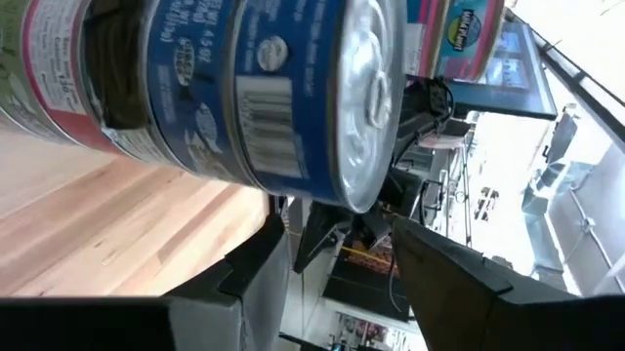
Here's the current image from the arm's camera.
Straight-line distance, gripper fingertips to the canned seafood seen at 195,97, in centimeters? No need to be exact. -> 6
